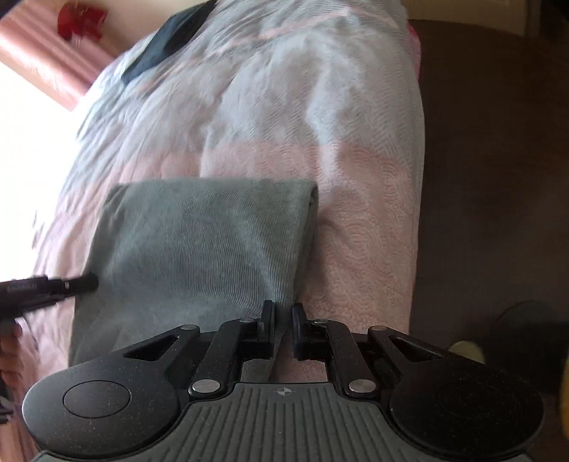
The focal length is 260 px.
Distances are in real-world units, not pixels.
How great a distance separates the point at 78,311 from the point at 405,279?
1.066 feet

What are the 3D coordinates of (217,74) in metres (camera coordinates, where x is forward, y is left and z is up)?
(0.367, 0.114, 0.289)

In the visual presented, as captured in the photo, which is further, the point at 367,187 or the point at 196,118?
the point at 196,118

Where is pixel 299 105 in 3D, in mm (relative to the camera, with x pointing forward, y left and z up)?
(267, -17, 158)

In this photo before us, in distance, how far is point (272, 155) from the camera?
26.1cm

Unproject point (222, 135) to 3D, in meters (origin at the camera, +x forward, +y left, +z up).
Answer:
(0.304, 0.078, 0.139)

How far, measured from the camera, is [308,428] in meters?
0.045

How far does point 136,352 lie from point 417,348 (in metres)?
0.092

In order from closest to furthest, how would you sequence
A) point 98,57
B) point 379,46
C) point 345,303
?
point 345,303 < point 379,46 < point 98,57

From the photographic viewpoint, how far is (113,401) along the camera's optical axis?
4.4cm

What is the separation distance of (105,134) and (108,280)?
1.790 feet

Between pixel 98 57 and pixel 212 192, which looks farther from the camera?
pixel 98 57

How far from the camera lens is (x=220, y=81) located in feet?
1.161

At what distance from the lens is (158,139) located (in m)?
0.352

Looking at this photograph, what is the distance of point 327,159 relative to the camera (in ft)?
0.755

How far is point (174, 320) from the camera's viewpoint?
175 millimetres

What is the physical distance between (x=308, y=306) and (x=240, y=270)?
57 mm

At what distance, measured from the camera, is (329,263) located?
191 millimetres

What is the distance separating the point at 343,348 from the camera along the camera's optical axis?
0.254 ft

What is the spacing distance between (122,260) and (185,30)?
71.4cm

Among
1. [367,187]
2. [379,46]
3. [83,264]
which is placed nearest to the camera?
[367,187]

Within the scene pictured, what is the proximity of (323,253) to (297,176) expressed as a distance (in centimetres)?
8.6
